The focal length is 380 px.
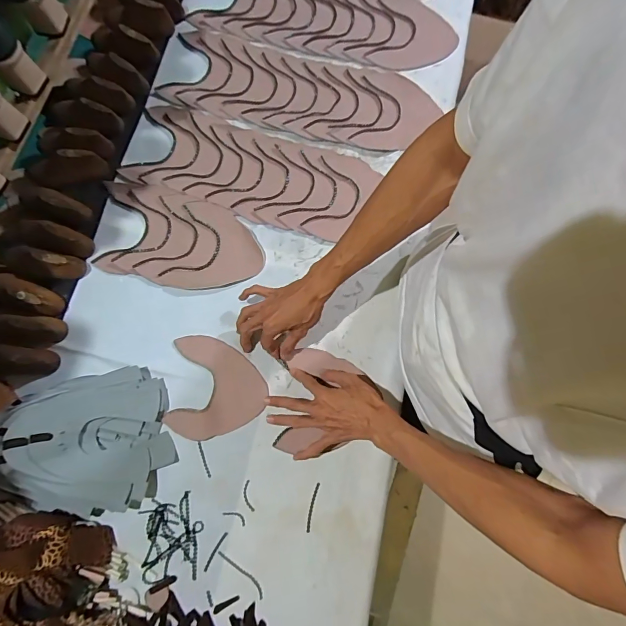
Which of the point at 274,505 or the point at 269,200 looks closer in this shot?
the point at 274,505

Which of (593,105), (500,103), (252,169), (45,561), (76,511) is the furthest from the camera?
(252,169)

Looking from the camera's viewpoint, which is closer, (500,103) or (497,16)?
(500,103)

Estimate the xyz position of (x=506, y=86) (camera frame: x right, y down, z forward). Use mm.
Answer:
(137, -160, 273)

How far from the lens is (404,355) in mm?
527

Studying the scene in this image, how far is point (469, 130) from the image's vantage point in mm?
329

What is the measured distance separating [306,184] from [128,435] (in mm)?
514

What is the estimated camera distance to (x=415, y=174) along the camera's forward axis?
40.1 cm

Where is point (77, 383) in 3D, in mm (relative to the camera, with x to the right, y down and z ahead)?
(-363, 109, 582)

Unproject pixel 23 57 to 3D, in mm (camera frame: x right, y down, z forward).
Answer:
(-434, -383, 574)

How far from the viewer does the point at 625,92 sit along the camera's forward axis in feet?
0.596

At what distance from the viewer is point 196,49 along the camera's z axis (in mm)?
758

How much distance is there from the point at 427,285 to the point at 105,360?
0.520 meters

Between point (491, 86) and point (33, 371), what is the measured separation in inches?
28.30

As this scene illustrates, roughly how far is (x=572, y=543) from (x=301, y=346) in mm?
422

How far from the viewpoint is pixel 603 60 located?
0.640 feet

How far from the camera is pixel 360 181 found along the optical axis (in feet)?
2.276

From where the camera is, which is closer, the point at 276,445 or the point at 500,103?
the point at 500,103

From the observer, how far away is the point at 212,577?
56.1 cm

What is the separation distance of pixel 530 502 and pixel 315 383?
1.022 feet

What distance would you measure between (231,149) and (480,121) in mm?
508

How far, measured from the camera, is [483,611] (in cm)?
138.1

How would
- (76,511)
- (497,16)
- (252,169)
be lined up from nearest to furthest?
(76,511) → (252,169) → (497,16)
